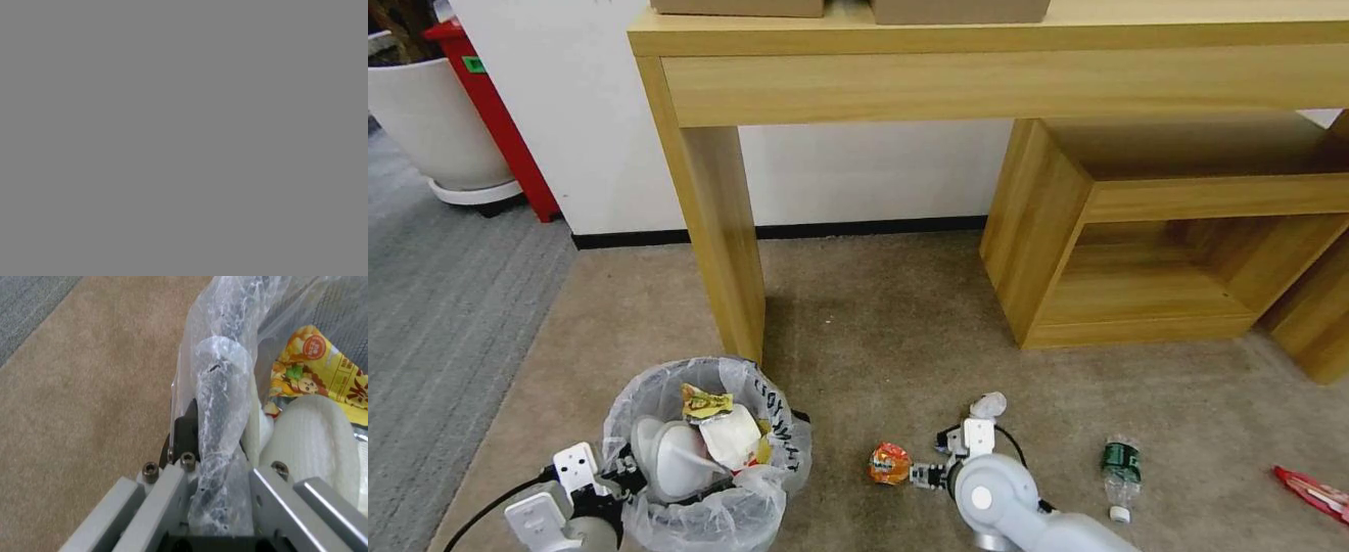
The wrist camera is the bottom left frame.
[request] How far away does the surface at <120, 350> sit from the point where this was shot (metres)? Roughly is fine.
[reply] The depth of the surface at <120, 350> is 0.48 m.
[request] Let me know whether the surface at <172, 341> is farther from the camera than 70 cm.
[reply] No.
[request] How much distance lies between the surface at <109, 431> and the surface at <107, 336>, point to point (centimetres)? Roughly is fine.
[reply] The real-world distance between the surface at <109, 431> and the surface at <107, 336> is approximately 21 cm.
